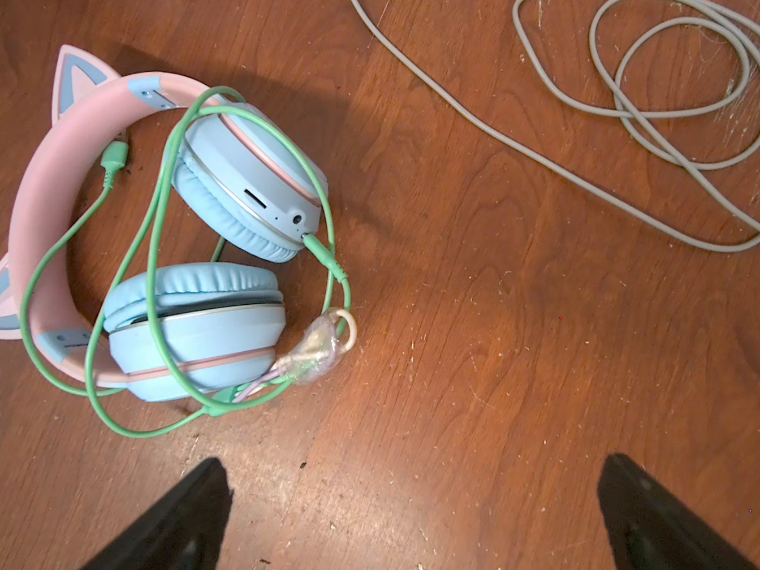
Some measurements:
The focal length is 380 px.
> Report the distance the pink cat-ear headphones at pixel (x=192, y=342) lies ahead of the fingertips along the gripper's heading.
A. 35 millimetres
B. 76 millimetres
B.
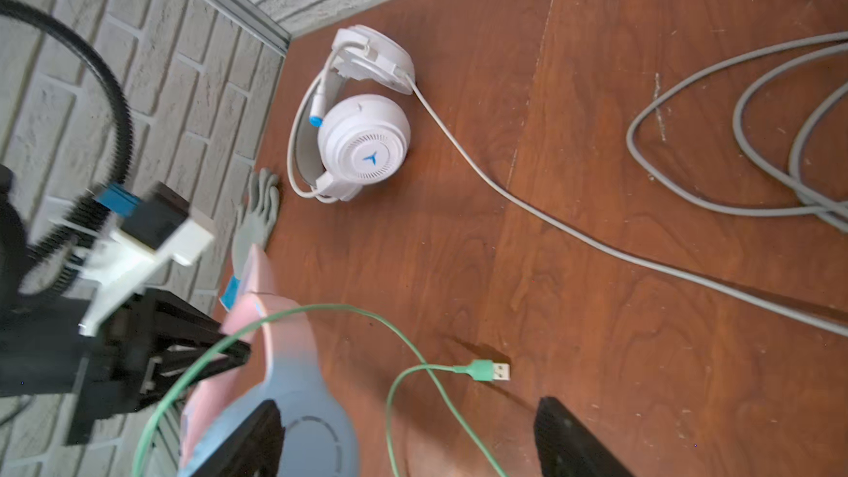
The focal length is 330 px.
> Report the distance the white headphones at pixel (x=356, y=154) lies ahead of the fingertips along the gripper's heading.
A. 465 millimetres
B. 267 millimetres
B.
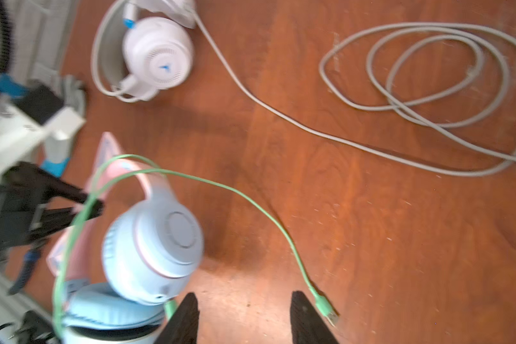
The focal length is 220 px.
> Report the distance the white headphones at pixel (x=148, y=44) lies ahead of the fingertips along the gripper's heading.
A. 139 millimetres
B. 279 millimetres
B.
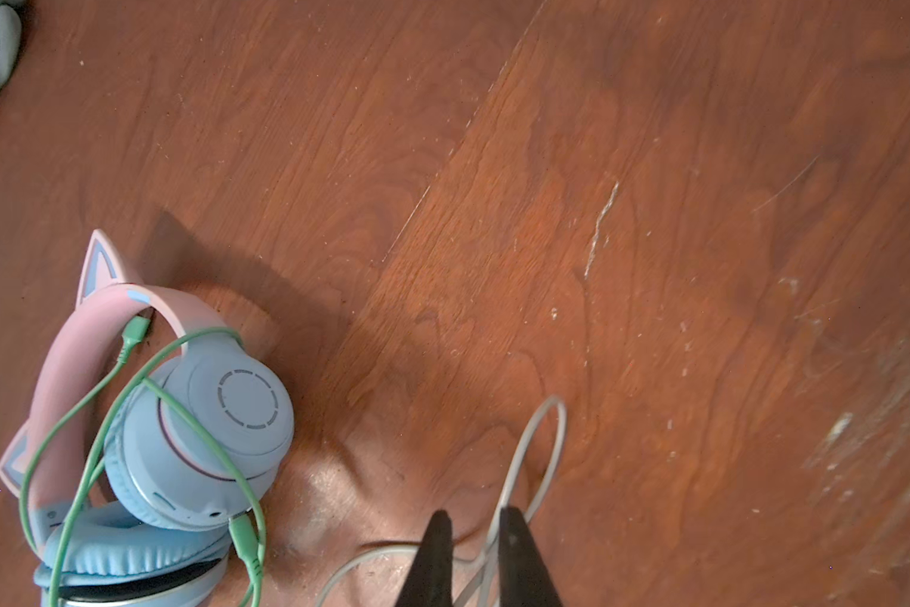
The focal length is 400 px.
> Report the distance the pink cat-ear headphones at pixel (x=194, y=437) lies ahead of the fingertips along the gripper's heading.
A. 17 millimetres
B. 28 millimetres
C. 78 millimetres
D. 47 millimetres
C.
